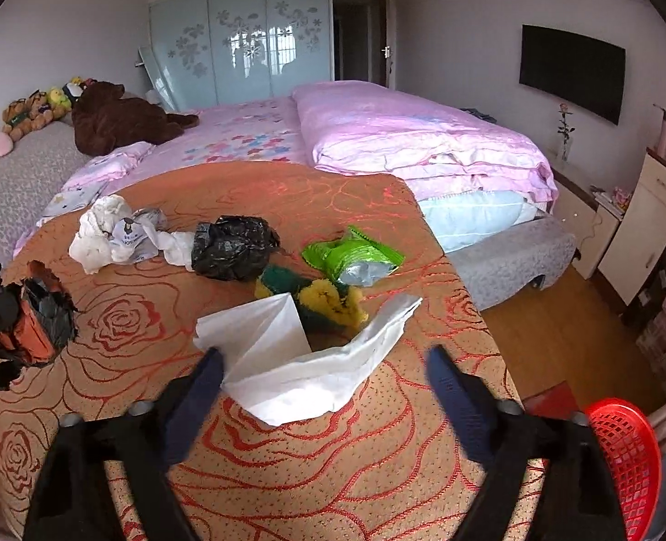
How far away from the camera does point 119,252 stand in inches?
7.58

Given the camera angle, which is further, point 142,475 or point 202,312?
point 202,312

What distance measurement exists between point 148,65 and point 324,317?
11.965ft

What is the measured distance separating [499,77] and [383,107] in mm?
1854

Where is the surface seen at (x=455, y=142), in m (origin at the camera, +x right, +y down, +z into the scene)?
(0.327, -0.341, 0.642)

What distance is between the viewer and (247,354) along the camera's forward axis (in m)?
0.099

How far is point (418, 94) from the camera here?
2.987 m

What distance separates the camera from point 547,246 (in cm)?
78.0

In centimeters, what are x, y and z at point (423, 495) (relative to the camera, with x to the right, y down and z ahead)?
(4.4, 10.8, 9.8)

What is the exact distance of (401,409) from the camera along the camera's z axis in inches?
5.31

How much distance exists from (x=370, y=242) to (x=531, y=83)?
2.246 metres

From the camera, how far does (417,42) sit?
2.557 metres

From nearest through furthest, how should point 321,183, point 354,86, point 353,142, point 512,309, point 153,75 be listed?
point 321,183 < point 353,142 < point 512,309 < point 354,86 < point 153,75

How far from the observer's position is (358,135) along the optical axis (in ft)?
2.004

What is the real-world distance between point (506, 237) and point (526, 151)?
0.983ft

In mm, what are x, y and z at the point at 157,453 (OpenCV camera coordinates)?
(-45, 47, 51)

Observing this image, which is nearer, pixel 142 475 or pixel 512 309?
pixel 142 475

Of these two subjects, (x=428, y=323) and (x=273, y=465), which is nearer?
(x=273, y=465)

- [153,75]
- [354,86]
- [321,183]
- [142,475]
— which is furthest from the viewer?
[153,75]

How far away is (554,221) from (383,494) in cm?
116.5

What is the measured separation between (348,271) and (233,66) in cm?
364.9

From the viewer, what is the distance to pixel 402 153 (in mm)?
625

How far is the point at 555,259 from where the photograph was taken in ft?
2.721
